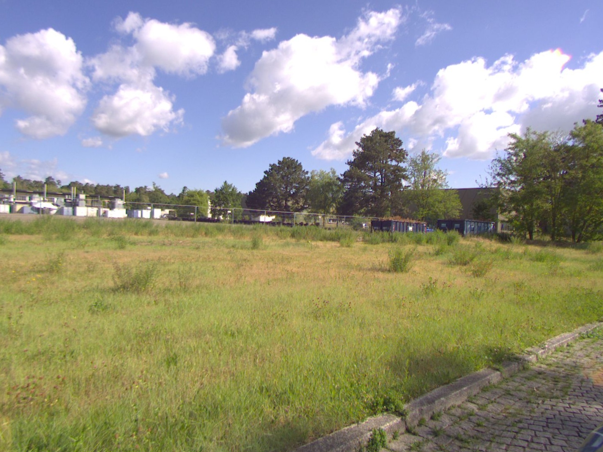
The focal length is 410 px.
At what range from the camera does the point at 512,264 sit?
49.8ft

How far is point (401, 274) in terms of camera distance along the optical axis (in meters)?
11.7

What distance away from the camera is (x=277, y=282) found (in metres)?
9.63

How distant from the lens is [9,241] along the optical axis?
14.8m

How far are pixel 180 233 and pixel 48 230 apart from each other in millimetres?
6467

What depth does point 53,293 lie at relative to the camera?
6.91 metres

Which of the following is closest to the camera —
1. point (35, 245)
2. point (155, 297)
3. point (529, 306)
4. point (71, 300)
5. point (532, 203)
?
point (71, 300)

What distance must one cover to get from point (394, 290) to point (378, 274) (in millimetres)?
3066

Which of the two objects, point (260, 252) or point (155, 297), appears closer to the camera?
point (155, 297)

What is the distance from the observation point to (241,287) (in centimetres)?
810

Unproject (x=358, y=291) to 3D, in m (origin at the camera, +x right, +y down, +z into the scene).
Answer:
(1.11, 1.24, 8.12)

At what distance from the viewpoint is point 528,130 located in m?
37.9

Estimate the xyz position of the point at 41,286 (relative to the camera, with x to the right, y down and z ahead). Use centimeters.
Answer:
(-483, 108, 734)

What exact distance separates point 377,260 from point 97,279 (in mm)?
9735

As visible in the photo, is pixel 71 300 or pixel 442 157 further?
pixel 442 157

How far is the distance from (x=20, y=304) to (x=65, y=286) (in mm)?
1949

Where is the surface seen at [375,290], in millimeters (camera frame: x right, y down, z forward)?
(1520, 1290, 8579)

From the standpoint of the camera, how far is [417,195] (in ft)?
239

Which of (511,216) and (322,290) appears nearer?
(322,290)

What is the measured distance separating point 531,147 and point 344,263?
104ft

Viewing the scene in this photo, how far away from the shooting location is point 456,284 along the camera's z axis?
31.5 ft

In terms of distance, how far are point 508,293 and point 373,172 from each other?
234 ft

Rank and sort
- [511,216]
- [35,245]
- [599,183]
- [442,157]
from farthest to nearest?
[442,157] → [511,216] → [599,183] → [35,245]
